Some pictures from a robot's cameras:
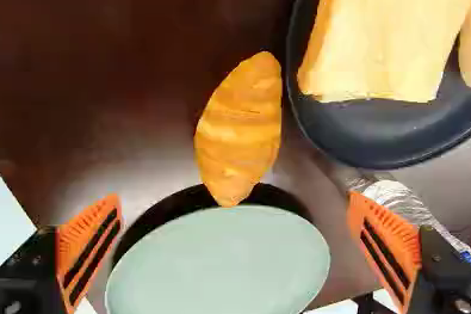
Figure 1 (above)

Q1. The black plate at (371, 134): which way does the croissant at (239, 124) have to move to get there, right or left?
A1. Right.

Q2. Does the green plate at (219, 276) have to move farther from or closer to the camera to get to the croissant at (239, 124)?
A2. Closer.

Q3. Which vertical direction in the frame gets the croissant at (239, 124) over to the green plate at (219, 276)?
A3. Down.

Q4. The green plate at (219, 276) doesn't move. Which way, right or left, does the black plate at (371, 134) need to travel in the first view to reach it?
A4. Left.

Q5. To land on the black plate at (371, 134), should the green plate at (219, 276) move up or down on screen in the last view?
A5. Up.

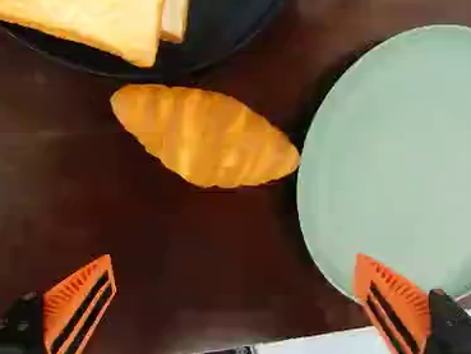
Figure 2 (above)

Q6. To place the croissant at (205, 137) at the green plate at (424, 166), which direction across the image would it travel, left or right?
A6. Right.

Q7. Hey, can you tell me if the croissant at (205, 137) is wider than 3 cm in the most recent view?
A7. Yes.

